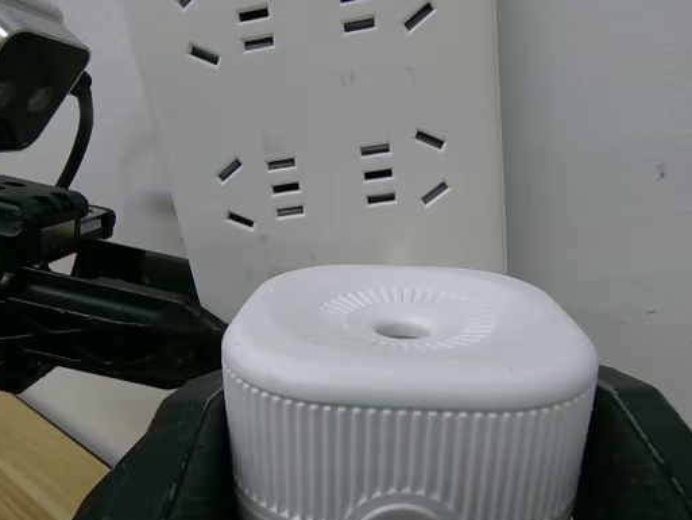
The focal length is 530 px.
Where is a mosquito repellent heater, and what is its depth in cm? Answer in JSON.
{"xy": [408, 432], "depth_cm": 6.6}
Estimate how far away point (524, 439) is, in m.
0.067
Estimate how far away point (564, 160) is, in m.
0.149
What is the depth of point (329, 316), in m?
0.087
